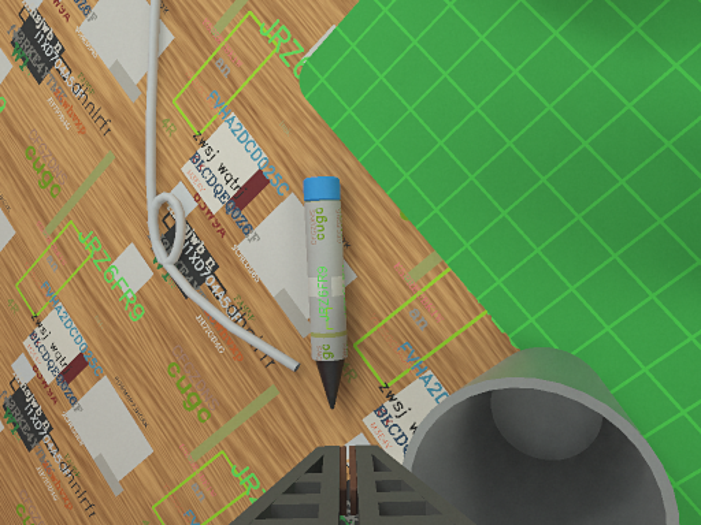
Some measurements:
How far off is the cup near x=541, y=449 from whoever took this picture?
Roughly 0.252 metres.
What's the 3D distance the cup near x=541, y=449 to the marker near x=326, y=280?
roughly 0.124 metres
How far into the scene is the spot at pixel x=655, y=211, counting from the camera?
Its depth is about 0.233 metres.
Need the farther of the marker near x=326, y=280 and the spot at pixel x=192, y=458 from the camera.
It's the spot at pixel x=192, y=458.
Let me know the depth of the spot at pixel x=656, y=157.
About 0.232 metres.
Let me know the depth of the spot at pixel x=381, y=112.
Its depth is about 0.274 metres.
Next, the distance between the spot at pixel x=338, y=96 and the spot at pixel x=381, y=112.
Looks like 0.024 metres.
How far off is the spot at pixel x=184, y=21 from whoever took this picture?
Estimated at 0.314 metres.
